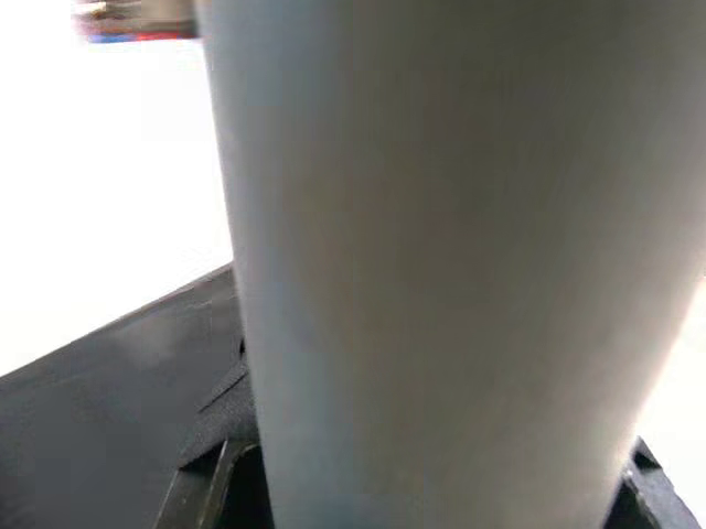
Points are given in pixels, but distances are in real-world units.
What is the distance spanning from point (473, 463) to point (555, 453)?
1.1 cm

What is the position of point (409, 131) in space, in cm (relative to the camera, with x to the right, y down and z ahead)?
(0.5, -1.2, 4.1)

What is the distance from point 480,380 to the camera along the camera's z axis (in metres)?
0.050

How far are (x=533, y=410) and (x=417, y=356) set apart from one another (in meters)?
0.016

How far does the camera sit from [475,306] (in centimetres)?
4.7

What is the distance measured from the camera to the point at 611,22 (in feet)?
0.122

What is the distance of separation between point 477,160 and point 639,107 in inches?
0.60

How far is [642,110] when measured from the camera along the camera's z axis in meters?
0.040

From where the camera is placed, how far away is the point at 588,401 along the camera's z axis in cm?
5.4

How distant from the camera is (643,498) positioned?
6.0 centimetres

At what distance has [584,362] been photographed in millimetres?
51

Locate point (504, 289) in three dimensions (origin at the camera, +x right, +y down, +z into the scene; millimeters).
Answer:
(16, 3, 46)

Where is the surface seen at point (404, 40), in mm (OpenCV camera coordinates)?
(5, -19, 39)

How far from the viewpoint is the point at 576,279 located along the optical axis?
0.046m

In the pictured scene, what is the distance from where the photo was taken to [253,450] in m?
0.064

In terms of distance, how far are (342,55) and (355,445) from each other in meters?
0.046
